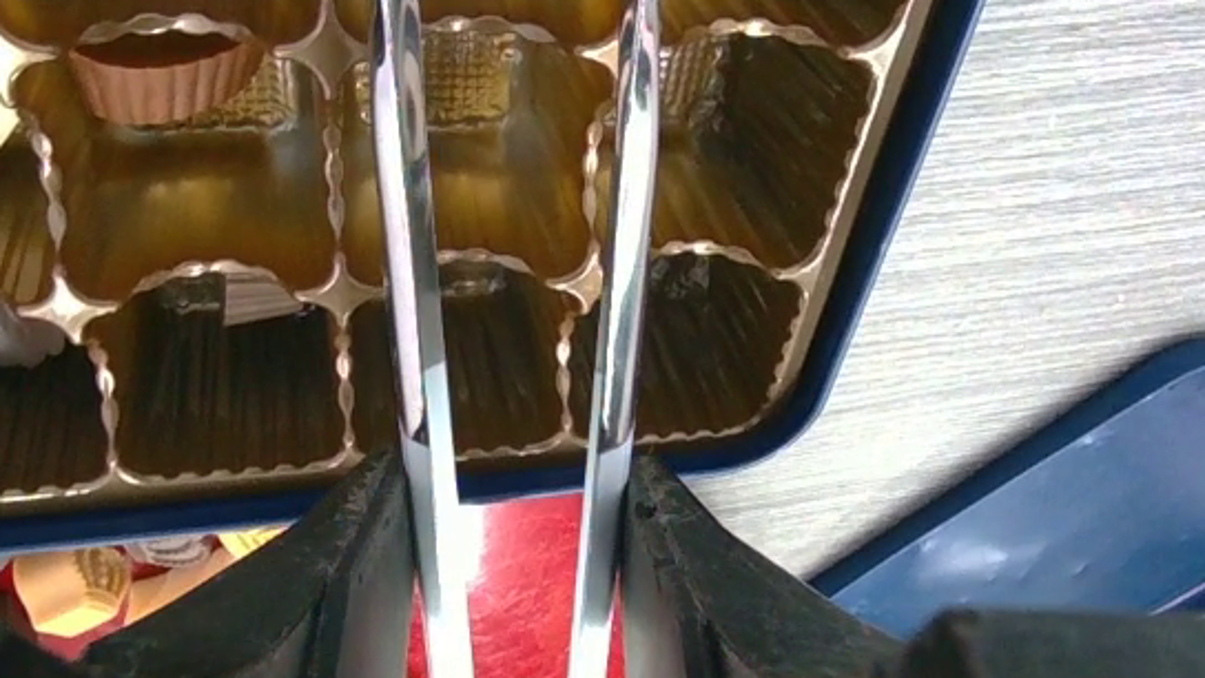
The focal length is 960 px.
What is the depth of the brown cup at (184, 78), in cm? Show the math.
Actual size ≈ 2.7 cm
Opposite edges: (80, 86), (252, 73)
Size in pixels = √((252 - 80)² + (86 - 73)²) = 172 px
Depth = focal length · actual size / size in pixels = 960 · 2.7 / 172 = 15.1 cm
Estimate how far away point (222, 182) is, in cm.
17.7
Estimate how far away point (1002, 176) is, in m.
0.24
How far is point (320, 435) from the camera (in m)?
0.19
